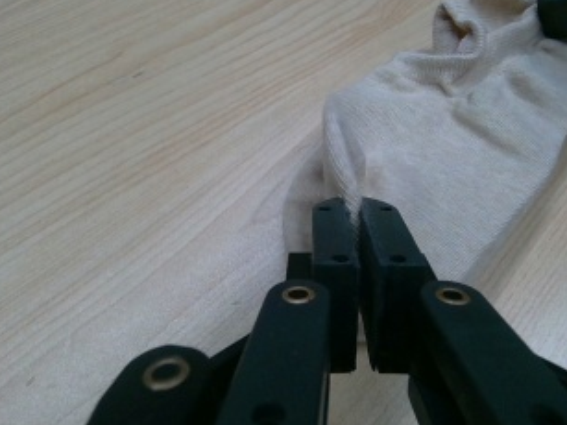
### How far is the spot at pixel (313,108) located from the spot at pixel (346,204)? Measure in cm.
The segment joining the spot at pixel (313,108) and the spot at pixel (346,204) has a length of 8.9 centimeters.

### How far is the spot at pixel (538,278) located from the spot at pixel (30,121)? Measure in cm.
The segment joining the spot at pixel (538,278) and the spot at pixel (30,121) has a length of 22.8 centimeters.

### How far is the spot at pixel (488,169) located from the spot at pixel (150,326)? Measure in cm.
The segment joining the spot at pixel (488,169) and the spot at pixel (150,326) has a length of 14.0 centimeters.

